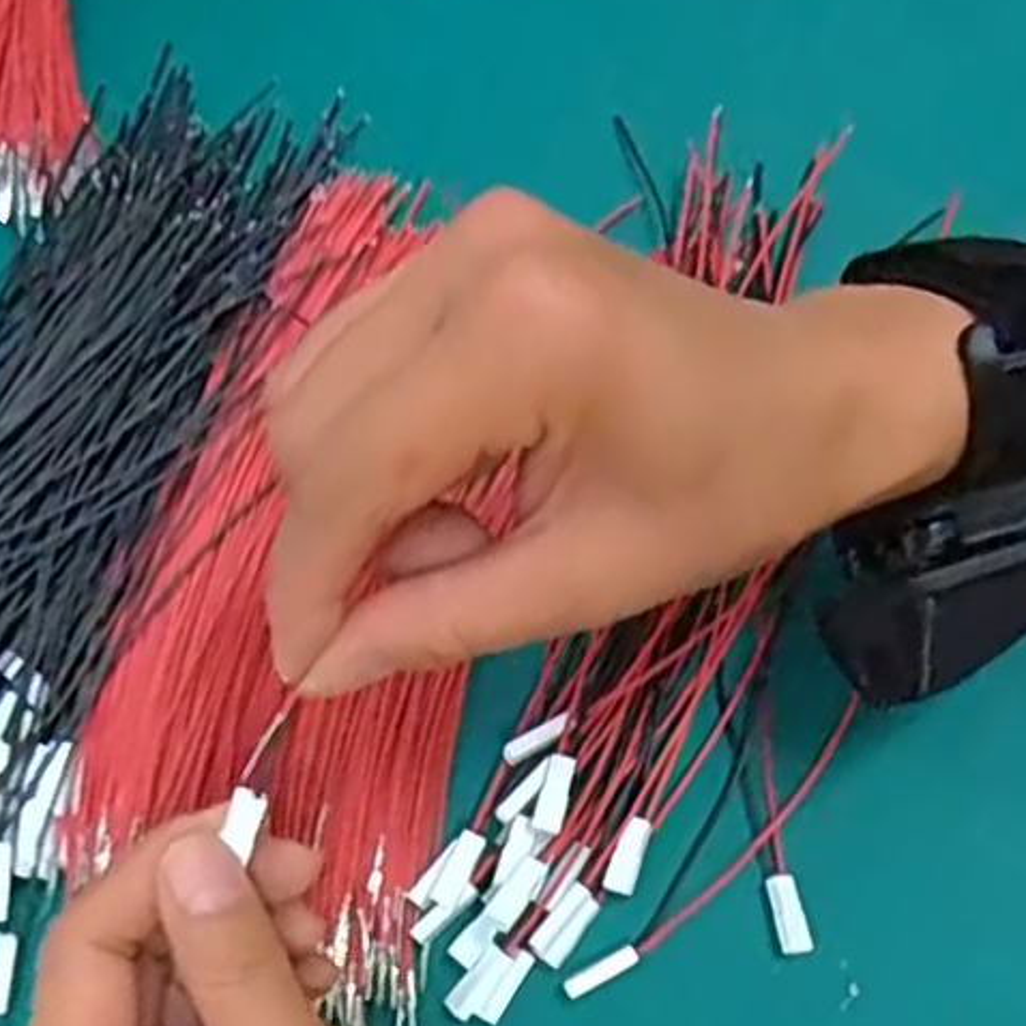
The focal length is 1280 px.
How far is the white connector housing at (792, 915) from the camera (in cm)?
31.8
